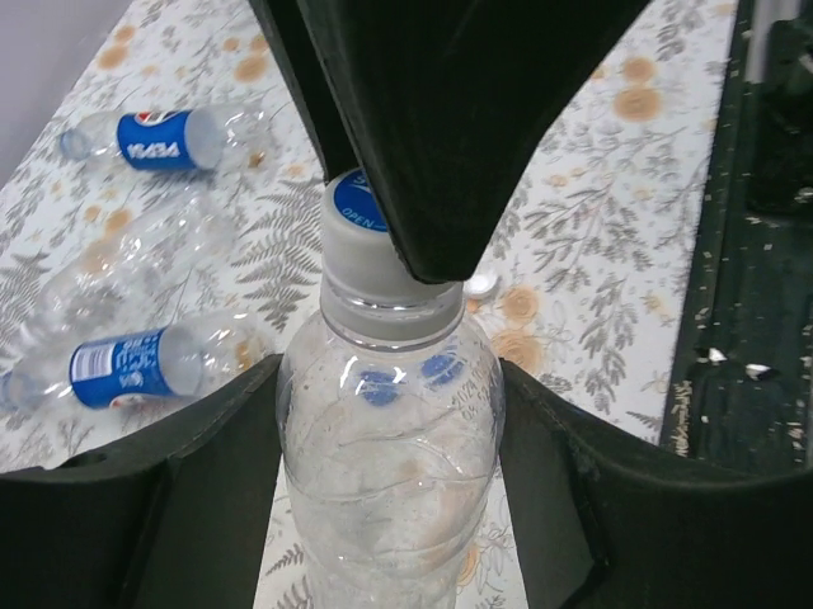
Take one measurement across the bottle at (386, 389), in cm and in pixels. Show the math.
Physical span ~ 5.7 cm
Edge pixels: (278, 389), (502, 389)
Span in the image = 502 - 278 = 224 px
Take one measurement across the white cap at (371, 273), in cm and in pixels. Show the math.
Physical span ~ 3.3 cm
Edge pixels: (322, 217), (426, 335)
Span in the image = sqrt((426 - 322)**2 + (335 - 217)**2) = 157 px
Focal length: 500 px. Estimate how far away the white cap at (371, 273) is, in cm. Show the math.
Distance = focal length * physical span / span in the image = 500 * 3.3 / 157 = 10.5 cm
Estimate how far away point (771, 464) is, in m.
0.321
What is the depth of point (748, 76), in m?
0.431
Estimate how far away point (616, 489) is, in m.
0.064
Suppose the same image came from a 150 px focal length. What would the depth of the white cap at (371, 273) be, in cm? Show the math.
Distance = focal length * physical span / span in the image = 150 * 3.3 / 157 = 3.2 cm
